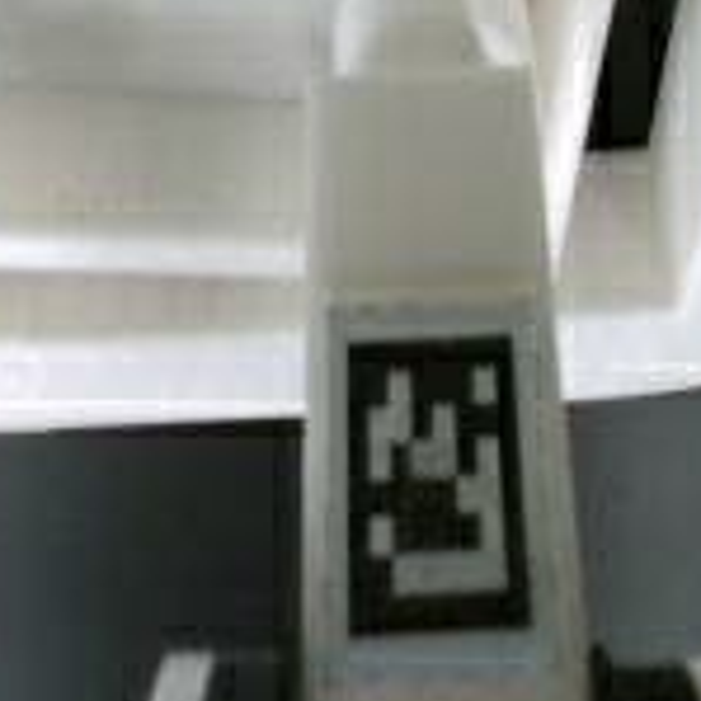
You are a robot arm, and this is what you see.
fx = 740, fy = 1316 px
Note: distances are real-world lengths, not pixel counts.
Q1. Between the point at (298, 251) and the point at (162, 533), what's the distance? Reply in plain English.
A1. Roughly 140 mm in a straight line.

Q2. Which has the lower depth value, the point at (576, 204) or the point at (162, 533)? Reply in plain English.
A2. The point at (576, 204) is nearer.

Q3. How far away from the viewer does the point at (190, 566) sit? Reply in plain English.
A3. It's 289 mm away.

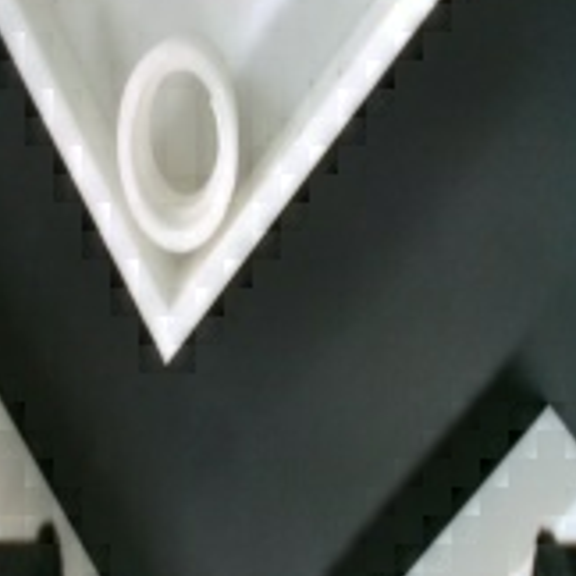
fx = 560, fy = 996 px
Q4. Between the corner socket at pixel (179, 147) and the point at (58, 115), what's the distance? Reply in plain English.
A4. Roughly 44 mm in a straight line.

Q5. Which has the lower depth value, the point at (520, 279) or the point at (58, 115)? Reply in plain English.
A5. The point at (58, 115) is nearer.

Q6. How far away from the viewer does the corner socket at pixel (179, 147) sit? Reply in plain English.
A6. It's 181 mm away.

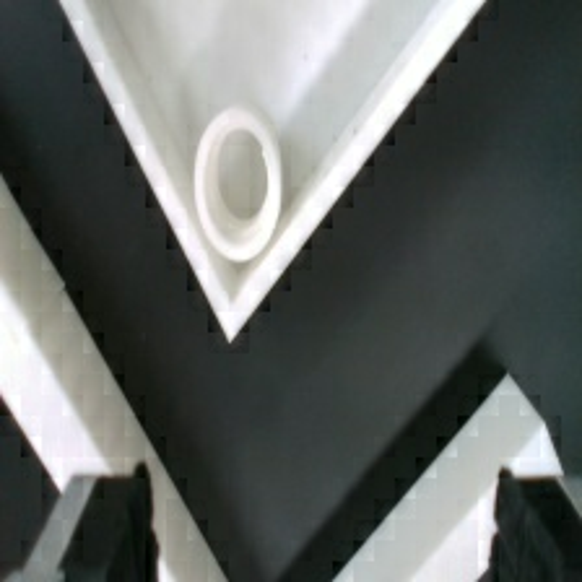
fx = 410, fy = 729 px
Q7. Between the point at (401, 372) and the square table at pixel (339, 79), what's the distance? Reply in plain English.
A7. Roughly 83 mm in a straight line.

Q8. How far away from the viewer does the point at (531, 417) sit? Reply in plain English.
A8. It's 181 mm away.

